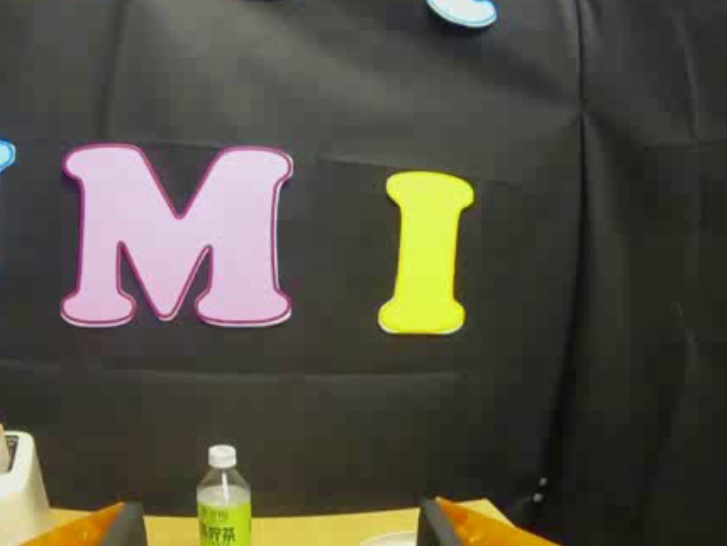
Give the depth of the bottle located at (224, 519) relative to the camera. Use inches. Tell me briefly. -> 20.1 inches.
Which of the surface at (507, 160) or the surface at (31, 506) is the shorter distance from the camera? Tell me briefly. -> The surface at (31, 506) sits closer.
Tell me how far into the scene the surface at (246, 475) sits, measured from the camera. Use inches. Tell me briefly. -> It's roughly 31.4 inches from the lens.
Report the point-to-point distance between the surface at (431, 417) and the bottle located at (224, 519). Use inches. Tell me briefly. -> About 18.7 inches, straight-line.
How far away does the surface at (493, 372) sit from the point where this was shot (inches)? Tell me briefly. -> Around 37.5 inches.
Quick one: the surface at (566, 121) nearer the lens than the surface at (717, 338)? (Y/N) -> N
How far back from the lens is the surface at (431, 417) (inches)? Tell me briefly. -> The depth is 35.8 inches.
